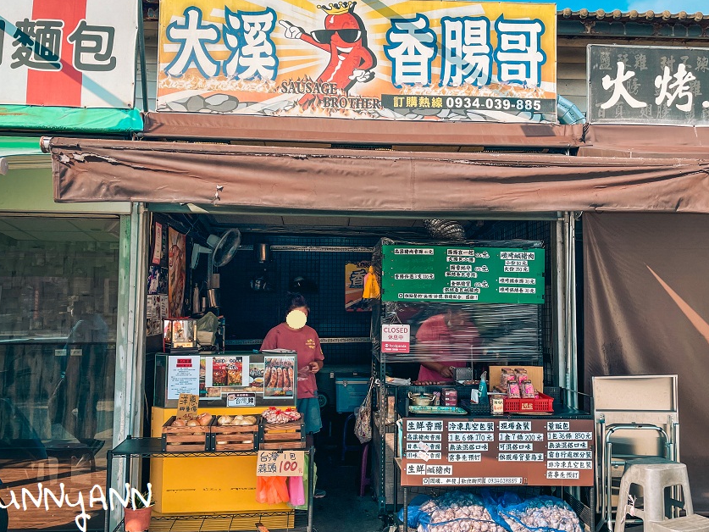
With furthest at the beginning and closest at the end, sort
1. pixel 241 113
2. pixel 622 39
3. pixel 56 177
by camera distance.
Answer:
pixel 622 39 → pixel 241 113 → pixel 56 177

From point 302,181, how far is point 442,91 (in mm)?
2021

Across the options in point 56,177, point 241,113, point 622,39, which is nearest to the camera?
point 56,177

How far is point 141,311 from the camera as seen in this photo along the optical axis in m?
5.03

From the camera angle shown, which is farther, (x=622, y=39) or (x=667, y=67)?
(x=622, y=39)

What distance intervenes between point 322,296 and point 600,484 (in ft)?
15.4

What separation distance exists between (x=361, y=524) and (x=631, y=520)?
2.40 m

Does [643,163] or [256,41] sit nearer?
[643,163]

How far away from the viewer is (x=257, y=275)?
8.35 metres

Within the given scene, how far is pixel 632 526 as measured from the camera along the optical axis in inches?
197

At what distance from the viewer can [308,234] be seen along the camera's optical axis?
325 inches

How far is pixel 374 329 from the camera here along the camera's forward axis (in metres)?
6.06

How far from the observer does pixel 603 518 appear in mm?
4849

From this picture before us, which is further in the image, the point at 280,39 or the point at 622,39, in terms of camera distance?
the point at 622,39

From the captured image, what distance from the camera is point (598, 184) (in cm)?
420

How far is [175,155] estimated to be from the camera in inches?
159

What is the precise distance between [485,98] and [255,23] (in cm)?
227

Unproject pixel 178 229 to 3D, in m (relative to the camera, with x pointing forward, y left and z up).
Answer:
(6.10, 1.90, 0.39)

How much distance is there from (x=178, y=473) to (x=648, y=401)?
427 cm

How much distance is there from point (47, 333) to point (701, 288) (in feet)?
20.5

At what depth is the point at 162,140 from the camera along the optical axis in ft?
16.9

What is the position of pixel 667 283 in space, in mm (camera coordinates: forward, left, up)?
(5360, -2998, -167)

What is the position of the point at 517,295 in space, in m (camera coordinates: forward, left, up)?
(5.37, -1.57, -0.28)
